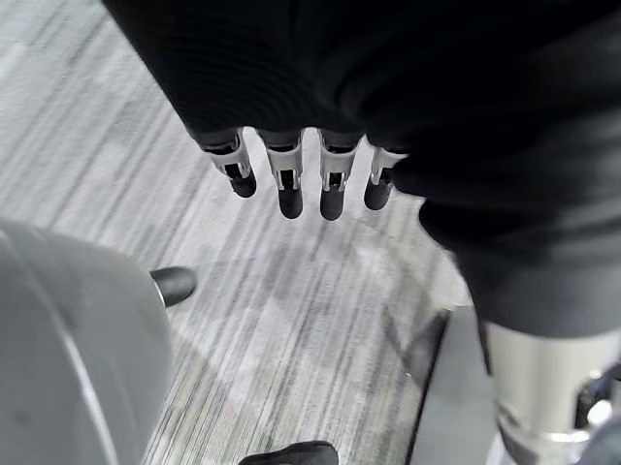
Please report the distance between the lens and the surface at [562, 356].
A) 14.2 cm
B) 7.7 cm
B) 7.7 cm
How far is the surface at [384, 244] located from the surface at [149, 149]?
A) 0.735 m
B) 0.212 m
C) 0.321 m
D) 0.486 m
D) 0.486 m
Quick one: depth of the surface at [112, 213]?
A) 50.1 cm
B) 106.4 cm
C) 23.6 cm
A) 50.1 cm
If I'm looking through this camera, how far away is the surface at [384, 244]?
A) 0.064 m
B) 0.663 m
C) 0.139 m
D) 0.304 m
B) 0.663 m
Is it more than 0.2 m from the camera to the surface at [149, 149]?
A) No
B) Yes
B) Yes
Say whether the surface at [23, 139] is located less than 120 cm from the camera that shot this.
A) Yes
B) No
A) Yes
